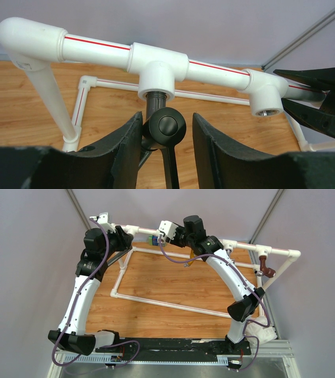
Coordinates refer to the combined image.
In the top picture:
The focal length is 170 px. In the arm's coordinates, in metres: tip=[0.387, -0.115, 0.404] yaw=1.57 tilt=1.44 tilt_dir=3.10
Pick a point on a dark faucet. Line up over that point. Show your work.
Dark faucet: pixel (168, 125)
Where the gripper would land: (124, 171)
Offset right in the image ~ -0.007 m, after correcting for the viewing angle (in raw pixels, the point is right of the landing spot)
Offset up in the image ~ -0.017 m, after correcting for the viewing angle (in raw pixels, the point is above the landing spot)
Image right, in the arm's axes = (cos(yaw), sin(yaw)) = (cos(1.57), sin(1.57)) = (0.001, 1.000)
Image up, in the arm's axes = (-sin(yaw), cos(yaw)) = (-1.000, 0.001)
Move = offset right * image right + offset up * image up = -0.007 * (0.001, 1.000) + (-0.017) * (-1.000, 0.001) = (0.017, -0.007) m
Goal = tip + move = (0.387, -0.115) + (0.017, -0.007) = (0.404, -0.122) m
Length of the move = sqrt(0.017**2 + (-0.007)**2) = 0.018 m
Lined up already (within 0.02 m)? 0.018 < 0.02, so yes
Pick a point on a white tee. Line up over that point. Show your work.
White tee: pixel (158, 65)
Where the gripper would land: (124, 171)
Offset right in the image ~ -0.012 m, after correcting for the viewing angle (in raw pixels, the point is right of the landing spot)
Offset up in the image ~ 0.054 m
Image right, in the arm's axes = (cos(yaw), sin(yaw)) = (cos(1.57), sin(1.57)) = (0.001, 1.000)
Image up, in the arm's axes = (-sin(yaw), cos(yaw)) = (-1.000, 0.001)
Move = offset right * image right + offset up * image up = -0.012 * (0.001, 1.000) + 0.054 * (-1.000, 0.001) = (-0.054, -0.012) m
Goal = tip + move = (0.387, -0.115) + (-0.054, -0.012) = (0.333, -0.127) m
Length of the move = sqrt((-0.054)**2 + (-0.012)**2) = 0.055 m
Lined up already (within 0.02 m)? 0.055 >= 0.02, so no
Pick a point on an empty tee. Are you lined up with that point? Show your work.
Empty tee: pixel (265, 92)
Where the gripper would land: (124, 171)
Offset right in the image ~ 0.129 m
Offset up in the image ~ 0.052 m
Image right, in the arm's axes = (cos(yaw), sin(yaw)) = (cos(1.57), sin(1.57)) = (0.001, 1.000)
Image up, in the arm's axes = (-sin(yaw), cos(yaw)) = (-1.000, 0.001)
Move = offset right * image right + offset up * image up = 0.129 * (0.001, 1.000) + 0.052 * (-1.000, 0.001) = (-0.052, 0.129) m
Goal = tip + move = (0.387, -0.115) + (-0.052, 0.129) = (0.335, 0.014) m
Length of the move = sqrt((-0.052)**2 + 0.129**2) = 0.139 m
Lined up (within 0.02 m)? 0.139 >= 0.02, so no
